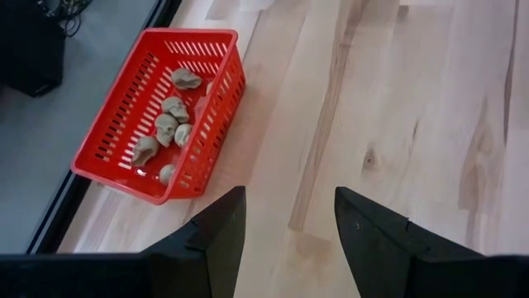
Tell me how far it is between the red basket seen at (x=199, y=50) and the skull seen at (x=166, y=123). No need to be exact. 8 cm
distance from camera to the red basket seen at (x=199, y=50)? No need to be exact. 26 cm
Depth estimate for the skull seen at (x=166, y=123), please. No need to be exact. 26 cm
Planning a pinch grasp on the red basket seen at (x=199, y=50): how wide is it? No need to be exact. 11 cm
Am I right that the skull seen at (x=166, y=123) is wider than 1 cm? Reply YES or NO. YES
